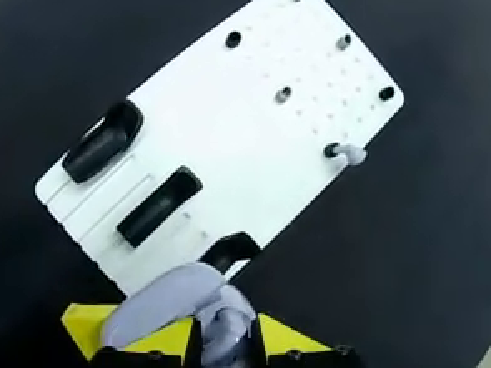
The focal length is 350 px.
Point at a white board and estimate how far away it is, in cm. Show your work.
Location: (215, 114)
Edges: (157, 73), (292, 220)
Size in pixels = √((292 - 157)² + (220 - 73)²) = 200 px
True size ≈ 15.8 cm
Distance from the camera = focal length · true size / size in pixels = 350 · 15.8 / 200 = 27.6 cm
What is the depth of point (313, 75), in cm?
28.2
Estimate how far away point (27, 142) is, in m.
0.245
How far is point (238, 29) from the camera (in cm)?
27.0
